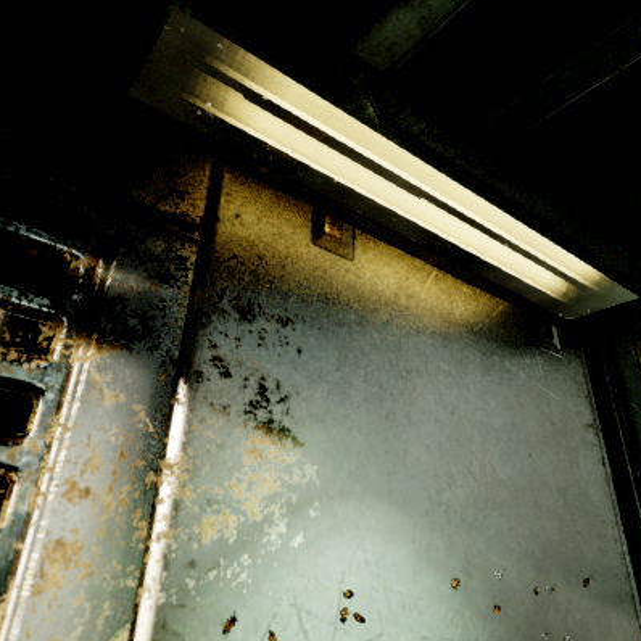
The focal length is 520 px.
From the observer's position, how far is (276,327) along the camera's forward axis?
3.80ft

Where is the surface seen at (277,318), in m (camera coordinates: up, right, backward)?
(0.01, -0.10, -1.17)

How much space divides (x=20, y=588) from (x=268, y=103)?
3.23ft

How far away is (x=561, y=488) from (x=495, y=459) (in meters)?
0.31

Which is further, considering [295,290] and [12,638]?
[295,290]

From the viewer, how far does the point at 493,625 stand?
1287mm

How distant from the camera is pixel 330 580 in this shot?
1049mm

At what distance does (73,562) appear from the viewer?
29.8 inches

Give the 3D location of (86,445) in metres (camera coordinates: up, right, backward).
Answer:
(-0.20, -0.37, -0.81)

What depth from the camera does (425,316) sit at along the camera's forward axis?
1511 mm

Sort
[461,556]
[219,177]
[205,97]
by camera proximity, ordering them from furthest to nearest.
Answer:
1. [461,556]
2. [219,177]
3. [205,97]

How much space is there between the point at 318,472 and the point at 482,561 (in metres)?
0.53

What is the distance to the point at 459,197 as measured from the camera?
1335 mm

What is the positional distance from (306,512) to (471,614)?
1.66 ft

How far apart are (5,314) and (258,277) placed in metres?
0.52

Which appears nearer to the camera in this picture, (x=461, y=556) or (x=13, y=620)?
(x=13, y=620)

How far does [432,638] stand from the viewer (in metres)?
1.16

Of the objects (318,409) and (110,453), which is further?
(318,409)

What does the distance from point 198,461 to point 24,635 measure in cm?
35

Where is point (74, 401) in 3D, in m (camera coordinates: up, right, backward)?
(-0.13, -0.41, -0.85)

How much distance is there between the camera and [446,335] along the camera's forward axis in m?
1.54

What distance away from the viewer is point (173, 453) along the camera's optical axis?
93 cm

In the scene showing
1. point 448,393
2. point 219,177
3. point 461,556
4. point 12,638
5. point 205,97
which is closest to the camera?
point 12,638
